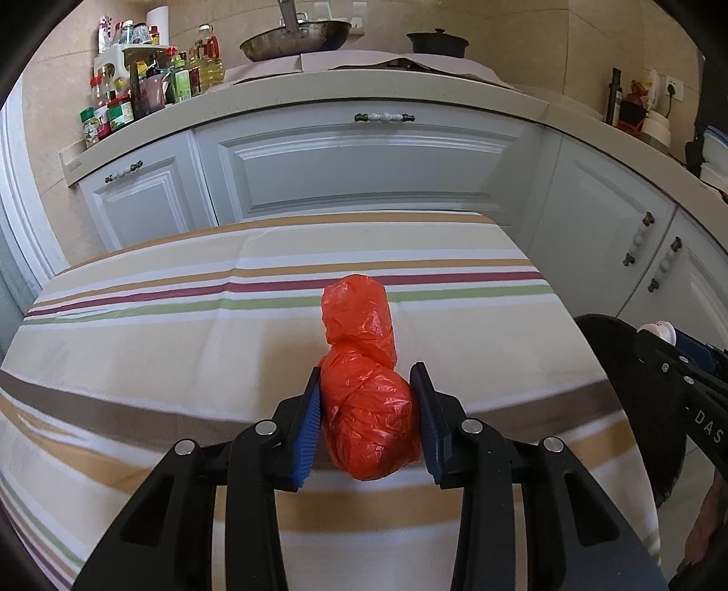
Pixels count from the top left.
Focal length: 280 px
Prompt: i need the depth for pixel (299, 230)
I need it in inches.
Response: 11.2

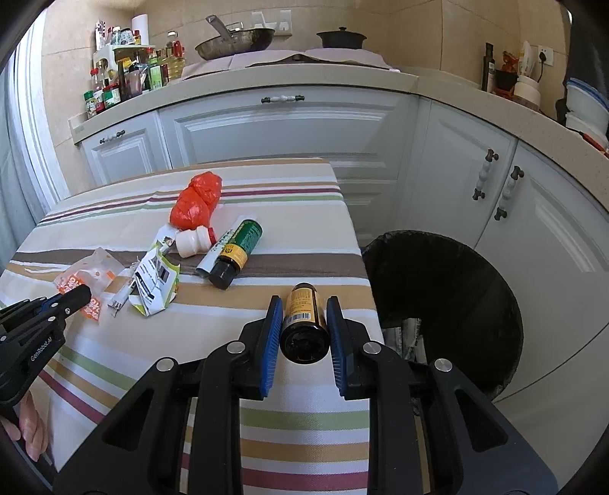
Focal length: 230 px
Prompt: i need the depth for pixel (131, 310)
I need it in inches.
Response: 6.5

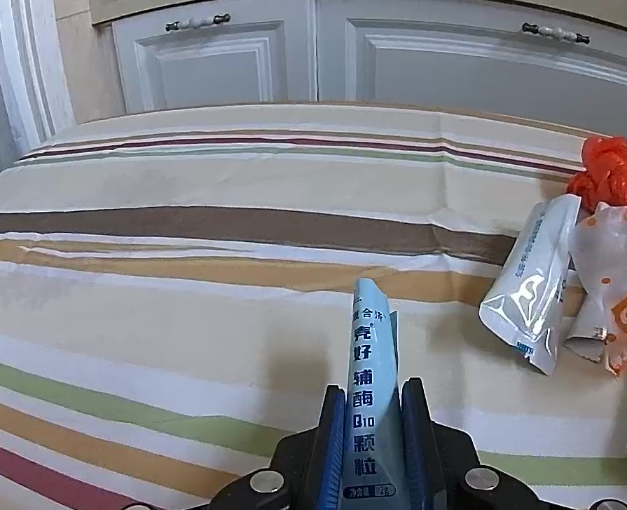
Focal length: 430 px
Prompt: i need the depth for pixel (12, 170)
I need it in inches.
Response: 15.7

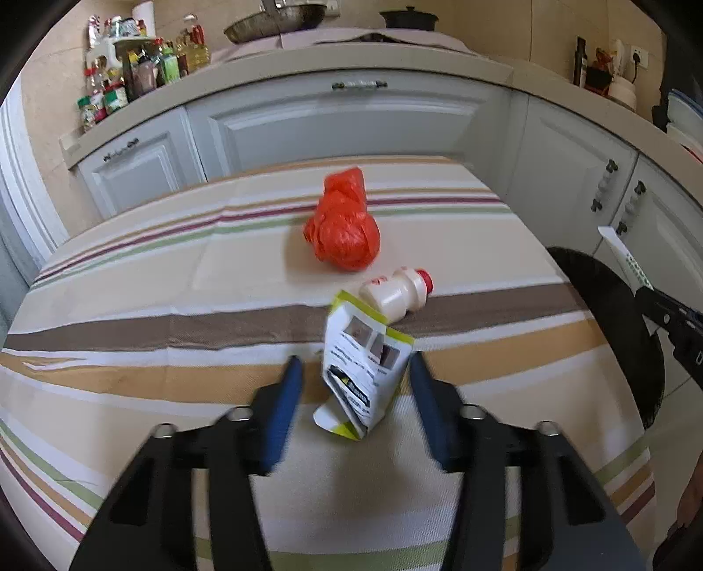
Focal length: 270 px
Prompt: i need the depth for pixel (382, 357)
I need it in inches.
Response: 4.4

